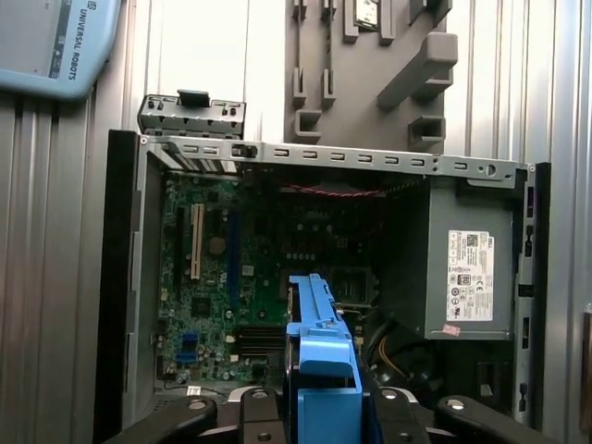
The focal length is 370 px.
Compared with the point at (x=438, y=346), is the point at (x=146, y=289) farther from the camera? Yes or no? no
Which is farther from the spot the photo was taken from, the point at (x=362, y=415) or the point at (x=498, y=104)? the point at (x=498, y=104)
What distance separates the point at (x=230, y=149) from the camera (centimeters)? 27.8 cm
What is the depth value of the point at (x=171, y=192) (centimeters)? 42.3 cm
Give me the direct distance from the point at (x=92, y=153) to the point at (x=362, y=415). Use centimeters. 43.6 cm
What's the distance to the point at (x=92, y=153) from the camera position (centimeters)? 43.2 cm
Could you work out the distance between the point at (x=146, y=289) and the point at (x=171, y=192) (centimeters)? 11.4 cm
